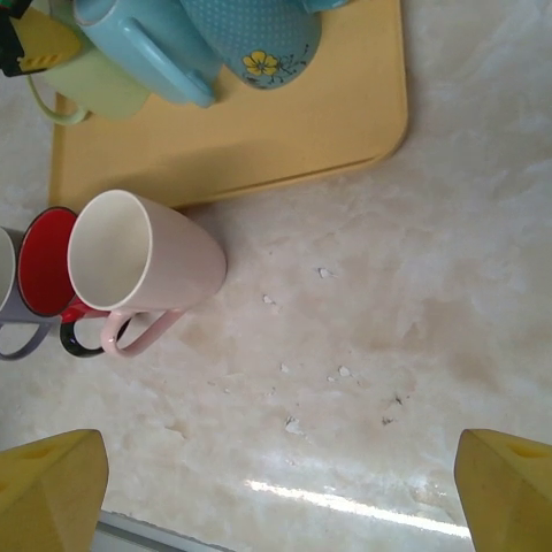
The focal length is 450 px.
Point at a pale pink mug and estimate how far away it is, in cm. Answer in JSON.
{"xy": [165, 258], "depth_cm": 29.4}
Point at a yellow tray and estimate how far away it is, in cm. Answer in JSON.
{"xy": [338, 120], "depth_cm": 34.1}
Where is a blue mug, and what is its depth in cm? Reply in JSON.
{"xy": [148, 37], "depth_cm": 34.0}
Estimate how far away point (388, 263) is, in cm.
31.4
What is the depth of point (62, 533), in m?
0.076
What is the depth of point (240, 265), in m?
0.373
